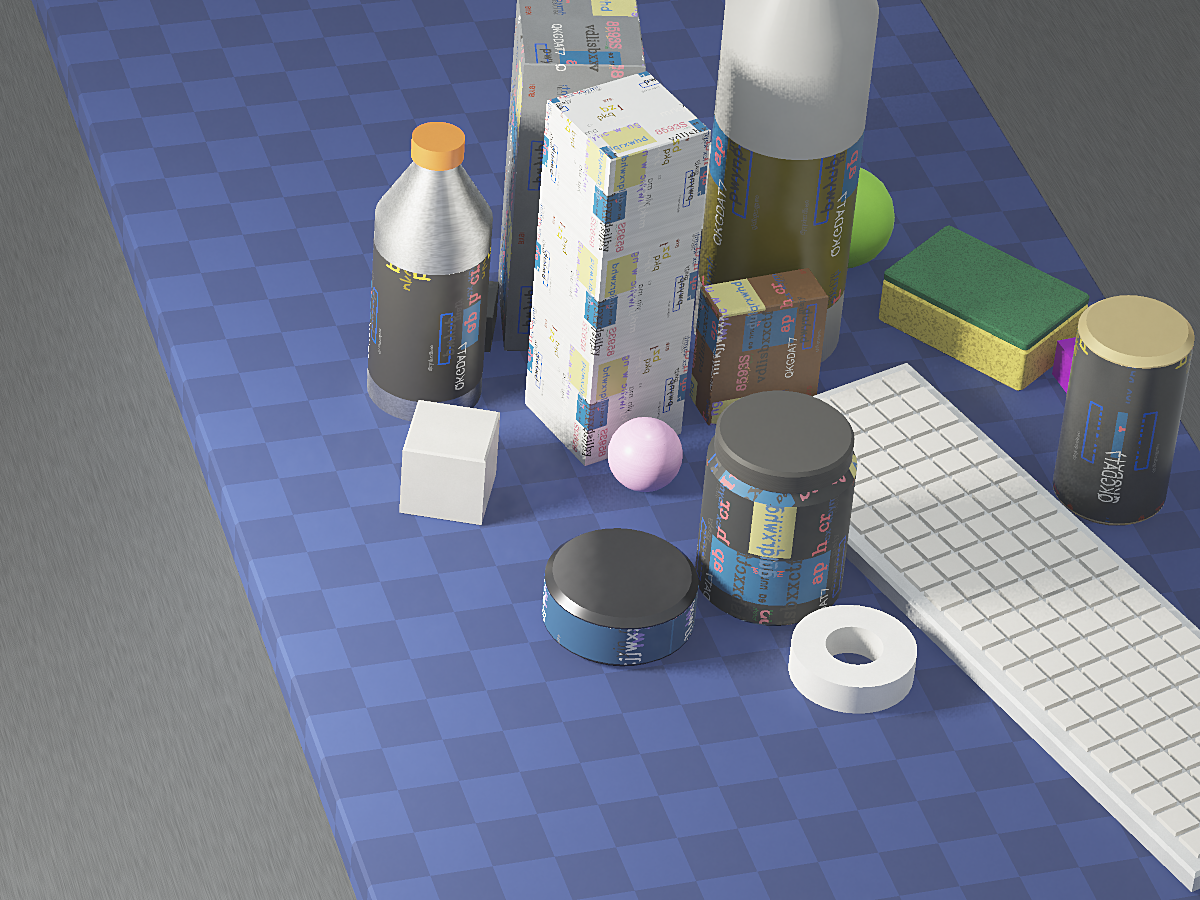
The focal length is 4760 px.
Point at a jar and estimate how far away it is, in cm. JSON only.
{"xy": [776, 508], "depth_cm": 258.9}
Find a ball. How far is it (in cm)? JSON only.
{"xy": [645, 454], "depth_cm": 270.5}
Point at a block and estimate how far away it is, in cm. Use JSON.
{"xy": [449, 462], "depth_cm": 267.5}
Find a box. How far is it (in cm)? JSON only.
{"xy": [615, 261], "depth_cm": 266.4}
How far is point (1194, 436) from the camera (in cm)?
403.5
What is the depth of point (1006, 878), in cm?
250.0
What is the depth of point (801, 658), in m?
2.599
